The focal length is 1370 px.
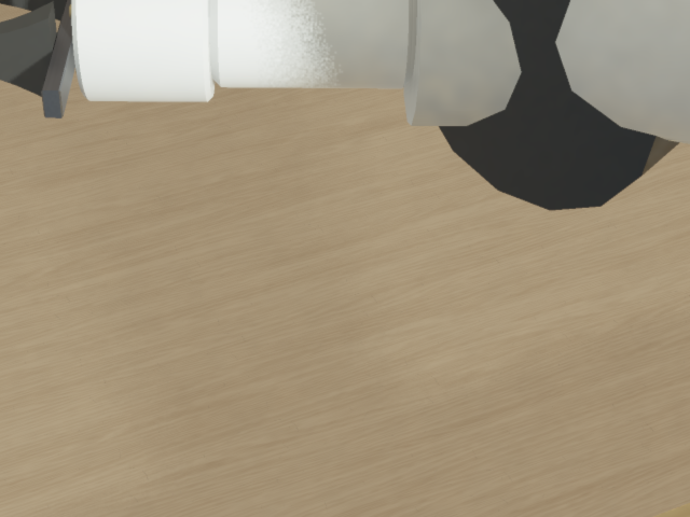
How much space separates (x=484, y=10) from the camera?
440 millimetres

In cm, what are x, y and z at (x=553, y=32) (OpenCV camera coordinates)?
(6.6, -7.1, 43.1)

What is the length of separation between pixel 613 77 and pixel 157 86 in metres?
0.153

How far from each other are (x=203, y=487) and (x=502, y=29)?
1.442 m

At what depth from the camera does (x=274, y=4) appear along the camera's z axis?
1.475 feet

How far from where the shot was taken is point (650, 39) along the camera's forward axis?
36.6 cm

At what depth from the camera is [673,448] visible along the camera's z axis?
71.86 inches

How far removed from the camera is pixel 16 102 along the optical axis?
2.705 meters

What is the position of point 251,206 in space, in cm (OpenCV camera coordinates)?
(-16.1, -9.0, 235.7)

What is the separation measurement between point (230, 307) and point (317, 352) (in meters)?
0.182

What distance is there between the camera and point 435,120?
0.469 m

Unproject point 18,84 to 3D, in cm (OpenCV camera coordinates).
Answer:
(-10.8, -5.7, 45.2)

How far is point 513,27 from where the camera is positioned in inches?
17.33

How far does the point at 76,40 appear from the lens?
1.460ft

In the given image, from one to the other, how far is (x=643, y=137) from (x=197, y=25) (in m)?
0.147

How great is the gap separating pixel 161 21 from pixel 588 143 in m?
0.144

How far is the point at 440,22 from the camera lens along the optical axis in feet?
1.441

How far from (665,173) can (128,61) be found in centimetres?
202.4
